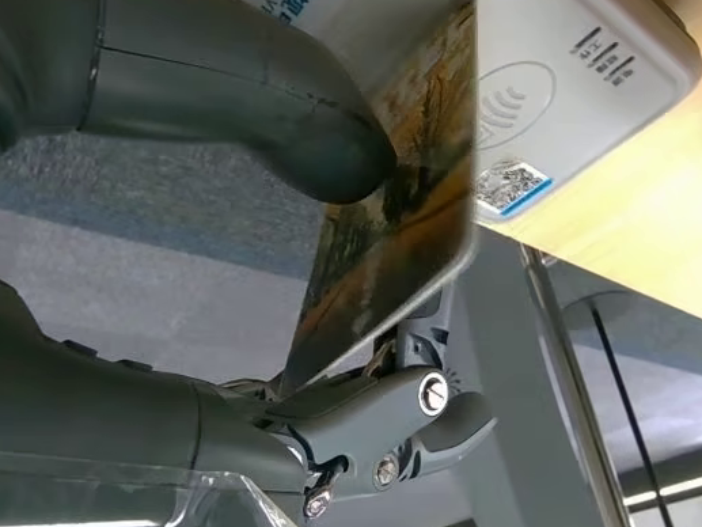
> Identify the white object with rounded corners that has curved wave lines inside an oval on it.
It looks like a contactless card reader.
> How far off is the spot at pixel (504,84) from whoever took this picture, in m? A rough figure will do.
0.16 m
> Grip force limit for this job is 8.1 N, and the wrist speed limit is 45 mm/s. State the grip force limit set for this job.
The grip force limit is 8.1 N.
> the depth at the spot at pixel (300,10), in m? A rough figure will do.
0.14 m
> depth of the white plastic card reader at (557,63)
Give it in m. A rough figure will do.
0.15 m
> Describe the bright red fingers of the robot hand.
The robot hand's fingers are not bright red; they are dark grey or black with lighter grey parts.
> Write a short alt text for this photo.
A dark robotic hand holds a thin, picture-printed card beside a white card reader on a light wooden surface.
